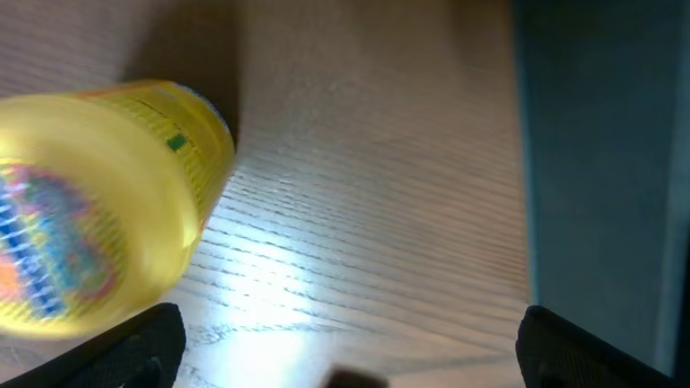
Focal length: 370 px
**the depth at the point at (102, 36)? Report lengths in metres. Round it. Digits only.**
0.14

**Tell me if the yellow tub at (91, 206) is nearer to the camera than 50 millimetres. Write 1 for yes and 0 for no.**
0

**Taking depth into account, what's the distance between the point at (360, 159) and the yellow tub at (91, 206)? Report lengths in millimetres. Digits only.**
116

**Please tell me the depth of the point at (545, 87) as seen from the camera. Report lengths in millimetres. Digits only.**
155

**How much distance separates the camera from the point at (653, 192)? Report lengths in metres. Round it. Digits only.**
0.12

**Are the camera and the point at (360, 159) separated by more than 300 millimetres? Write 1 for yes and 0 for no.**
0

